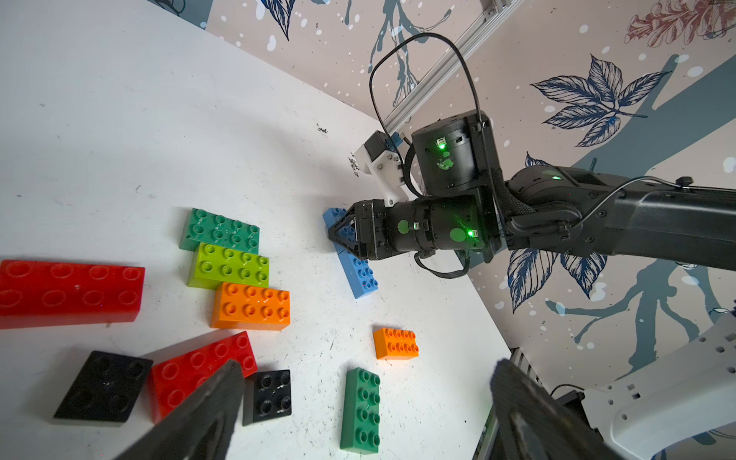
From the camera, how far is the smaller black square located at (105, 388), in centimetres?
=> 14.6 cm
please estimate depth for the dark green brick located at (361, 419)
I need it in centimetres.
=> 24.3 cm
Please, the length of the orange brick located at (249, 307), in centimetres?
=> 6.5 cm
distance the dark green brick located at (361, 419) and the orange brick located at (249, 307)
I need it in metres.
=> 0.144 m
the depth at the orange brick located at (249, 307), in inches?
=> 8.8 in
